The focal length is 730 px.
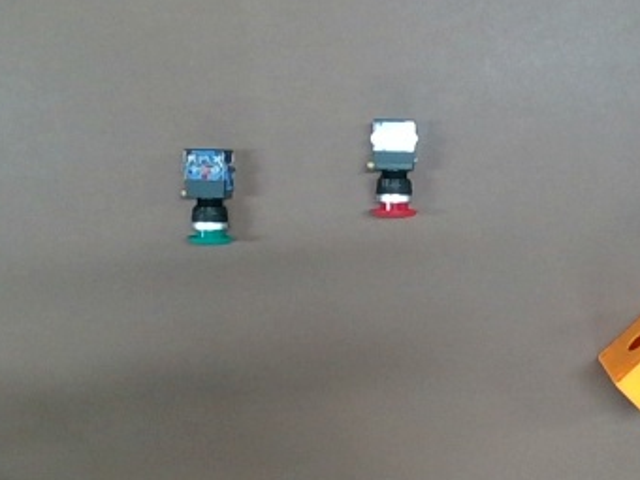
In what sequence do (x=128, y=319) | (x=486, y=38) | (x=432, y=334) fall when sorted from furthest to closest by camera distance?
1. (x=128, y=319)
2. (x=432, y=334)
3. (x=486, y=38)

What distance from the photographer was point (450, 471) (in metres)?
0.645

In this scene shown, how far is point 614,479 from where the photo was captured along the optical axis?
62.0 centimetres

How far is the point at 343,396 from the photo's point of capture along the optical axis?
65.1 cm

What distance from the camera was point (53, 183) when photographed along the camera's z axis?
26.13 inches

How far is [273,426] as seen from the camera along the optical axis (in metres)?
0.666

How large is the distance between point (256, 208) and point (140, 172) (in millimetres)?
104

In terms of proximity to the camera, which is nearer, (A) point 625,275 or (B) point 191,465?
(A) point 625,275

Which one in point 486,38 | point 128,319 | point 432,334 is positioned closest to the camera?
point 486,38

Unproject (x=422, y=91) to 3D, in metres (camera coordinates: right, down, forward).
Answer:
(0.085, -0.121, 0.599)

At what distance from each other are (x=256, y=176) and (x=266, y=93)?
69 millimetres

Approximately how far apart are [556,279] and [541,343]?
0.191 feet

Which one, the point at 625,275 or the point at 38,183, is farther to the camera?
the point at 38,183

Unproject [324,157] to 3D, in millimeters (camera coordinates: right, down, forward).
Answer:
(6, -69, 621)

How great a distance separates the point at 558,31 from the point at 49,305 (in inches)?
19.57

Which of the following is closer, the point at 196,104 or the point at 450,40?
the point at 450,40

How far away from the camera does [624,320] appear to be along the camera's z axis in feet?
1.960

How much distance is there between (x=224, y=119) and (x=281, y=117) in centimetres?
4.8

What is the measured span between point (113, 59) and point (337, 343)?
302 millimetres

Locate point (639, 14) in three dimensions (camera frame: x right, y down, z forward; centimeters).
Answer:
(25.3, -18.0, 56.0)

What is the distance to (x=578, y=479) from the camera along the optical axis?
2.054 feet

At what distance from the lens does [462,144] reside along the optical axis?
599 millimetres

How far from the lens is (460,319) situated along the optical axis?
0.622 m
